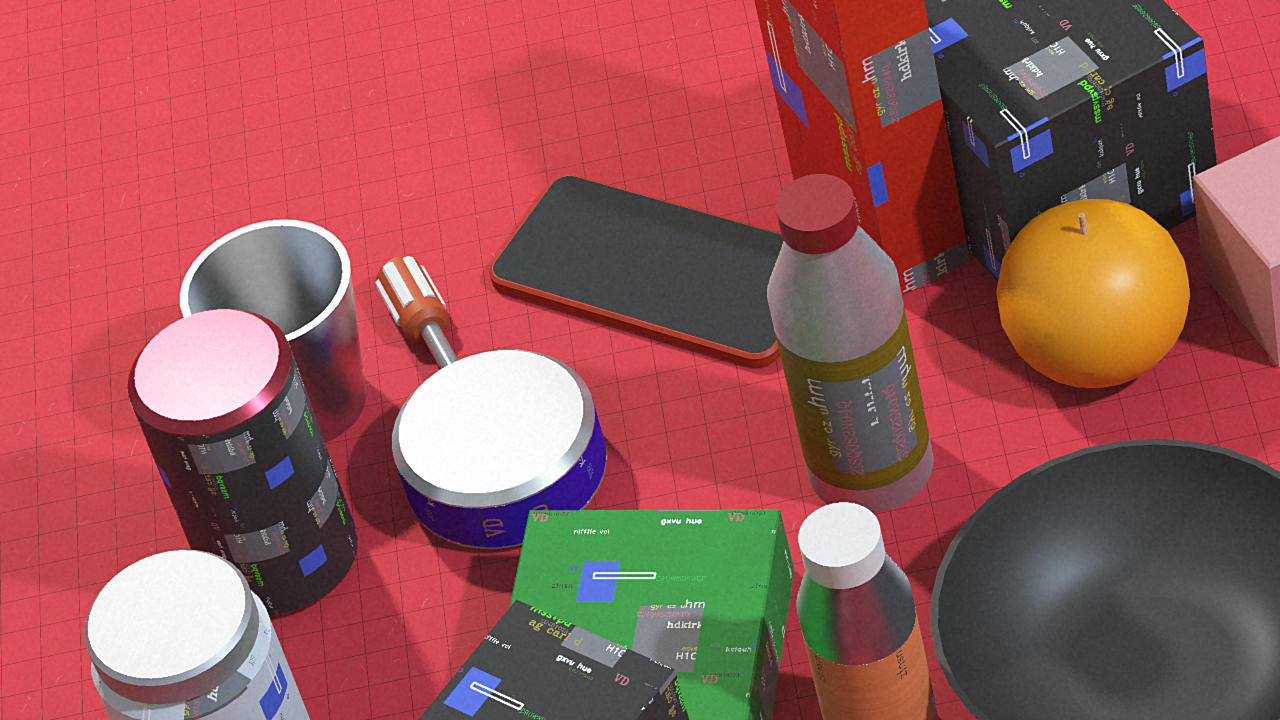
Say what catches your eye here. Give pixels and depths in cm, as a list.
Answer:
- bottle (846, 351): 156.7 cm
- cup (295, 298): 172.7 cm

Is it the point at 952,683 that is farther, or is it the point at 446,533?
the point at 446,533

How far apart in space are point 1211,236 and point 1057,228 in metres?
0.072

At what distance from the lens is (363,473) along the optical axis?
1.703m

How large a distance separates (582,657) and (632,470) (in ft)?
1.058

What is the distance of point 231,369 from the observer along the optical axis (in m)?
1.586

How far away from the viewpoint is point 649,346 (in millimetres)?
1722

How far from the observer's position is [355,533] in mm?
1670

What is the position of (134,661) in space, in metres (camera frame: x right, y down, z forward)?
(-0.184, 0.109, 1.474)

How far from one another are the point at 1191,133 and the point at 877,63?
0.148 m

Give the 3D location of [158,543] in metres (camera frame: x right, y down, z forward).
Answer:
(-0.201, 0.077, 1.697)

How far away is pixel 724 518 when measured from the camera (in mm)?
1599

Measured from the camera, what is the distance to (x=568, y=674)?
135.6 centimetres

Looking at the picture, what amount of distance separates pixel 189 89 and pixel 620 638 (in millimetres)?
441

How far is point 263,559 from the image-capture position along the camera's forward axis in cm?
162.7

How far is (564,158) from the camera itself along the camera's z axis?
1.808 meters

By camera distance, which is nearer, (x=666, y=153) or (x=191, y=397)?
(x=191, y=397)

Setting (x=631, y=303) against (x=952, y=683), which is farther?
(x=631, y=303)
